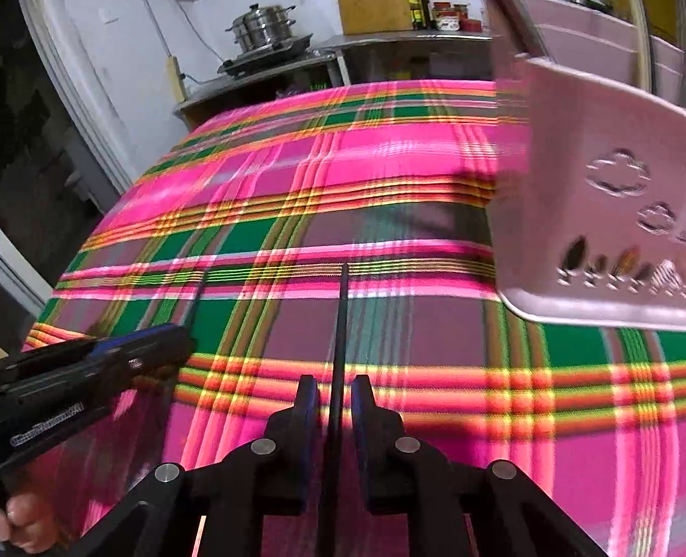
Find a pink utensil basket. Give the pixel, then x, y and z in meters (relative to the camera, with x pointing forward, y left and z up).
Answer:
(588, 210), at (0.084, -0.086, 0.026)

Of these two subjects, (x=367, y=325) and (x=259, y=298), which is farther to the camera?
(x=259, y=298)

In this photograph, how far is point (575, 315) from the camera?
0.387 ft

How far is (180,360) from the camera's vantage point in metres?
0.155

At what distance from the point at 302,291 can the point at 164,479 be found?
4.86 inches

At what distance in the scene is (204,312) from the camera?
0.179 metres

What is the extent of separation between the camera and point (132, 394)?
0.149m

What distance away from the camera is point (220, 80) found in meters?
1.134

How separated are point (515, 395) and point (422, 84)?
45.5 cm

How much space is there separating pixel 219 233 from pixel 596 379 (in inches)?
10.19

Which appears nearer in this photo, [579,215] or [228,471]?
[228,471]

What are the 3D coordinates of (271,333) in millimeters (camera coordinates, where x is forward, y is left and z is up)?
(157, 37, -28)

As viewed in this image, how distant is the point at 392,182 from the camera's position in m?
0.220

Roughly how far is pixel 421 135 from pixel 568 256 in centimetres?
20.4

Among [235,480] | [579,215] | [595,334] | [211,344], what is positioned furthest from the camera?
[211,344]

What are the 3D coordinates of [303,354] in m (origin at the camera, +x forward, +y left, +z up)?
(0.144, 0.018, -0.036)

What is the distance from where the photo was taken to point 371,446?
77 mm

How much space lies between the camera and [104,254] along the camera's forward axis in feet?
0.910
